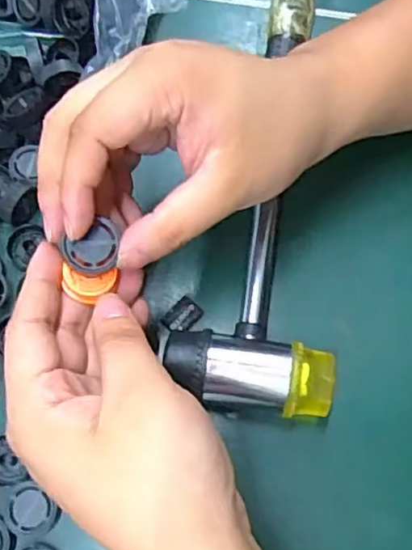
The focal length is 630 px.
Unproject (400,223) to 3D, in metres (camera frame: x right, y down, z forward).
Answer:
(0.104, -0.028, 0.343)

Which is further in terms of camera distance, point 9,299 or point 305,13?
point 305,13

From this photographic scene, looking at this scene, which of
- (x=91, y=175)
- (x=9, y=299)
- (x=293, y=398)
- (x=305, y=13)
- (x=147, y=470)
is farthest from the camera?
(x=305, y=13)

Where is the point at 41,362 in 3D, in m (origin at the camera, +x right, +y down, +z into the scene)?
(-0.063, 0.034, 0.238)

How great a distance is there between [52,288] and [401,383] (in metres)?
0.179

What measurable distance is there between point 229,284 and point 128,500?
0.188 metres

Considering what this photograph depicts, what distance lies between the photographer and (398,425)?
1.027 feet

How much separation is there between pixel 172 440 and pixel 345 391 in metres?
0.131

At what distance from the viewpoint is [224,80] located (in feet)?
0.821

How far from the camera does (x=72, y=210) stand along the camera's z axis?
9.74 inches

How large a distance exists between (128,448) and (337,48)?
201 millimetres

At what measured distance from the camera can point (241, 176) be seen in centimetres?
25.6

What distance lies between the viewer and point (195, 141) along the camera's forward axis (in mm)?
254

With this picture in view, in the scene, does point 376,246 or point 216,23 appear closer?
point 376,246

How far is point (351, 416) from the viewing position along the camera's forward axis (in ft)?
1.027

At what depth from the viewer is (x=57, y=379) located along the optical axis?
0.237 m

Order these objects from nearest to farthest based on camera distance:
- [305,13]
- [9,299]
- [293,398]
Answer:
[293,398], [9,299], [305,13]

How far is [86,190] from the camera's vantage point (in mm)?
246

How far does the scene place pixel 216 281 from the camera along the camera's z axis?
1.241ft

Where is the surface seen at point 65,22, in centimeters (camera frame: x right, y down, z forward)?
(-8.4, -15.0, 37.0)

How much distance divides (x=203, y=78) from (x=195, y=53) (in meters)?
0.011

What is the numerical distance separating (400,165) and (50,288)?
201 mm

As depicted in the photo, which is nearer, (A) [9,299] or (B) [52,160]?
(B) [52,160]
